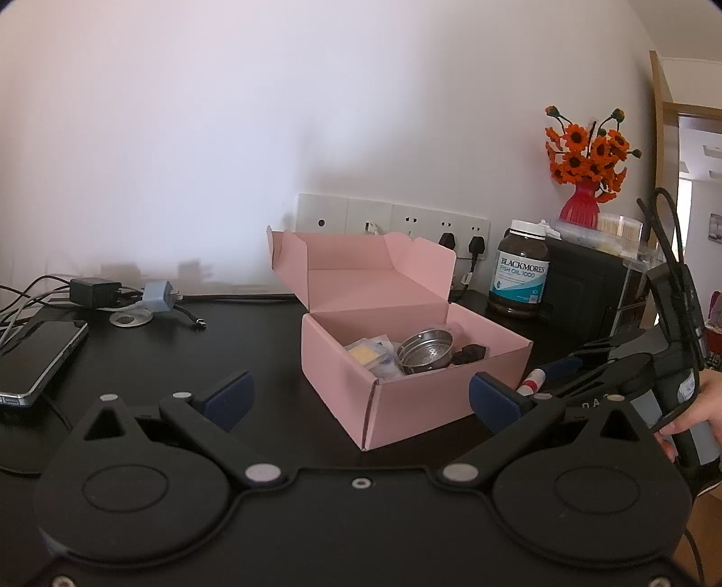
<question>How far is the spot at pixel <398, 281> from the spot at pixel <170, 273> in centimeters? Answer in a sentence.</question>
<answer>That's roughly 33.5 centimetres.</answer>
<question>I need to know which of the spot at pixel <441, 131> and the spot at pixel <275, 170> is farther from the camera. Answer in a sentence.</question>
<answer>I'd go with the spot at pixel <441, 131>.</answer>
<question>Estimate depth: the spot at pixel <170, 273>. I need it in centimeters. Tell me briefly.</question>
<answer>44.9 centimetres from the camera.</answer>
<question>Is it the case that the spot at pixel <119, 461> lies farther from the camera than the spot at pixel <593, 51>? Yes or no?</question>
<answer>no</answer>
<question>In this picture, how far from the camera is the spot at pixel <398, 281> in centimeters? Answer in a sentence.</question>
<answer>I'd say 40.7 centimetres.</answer>
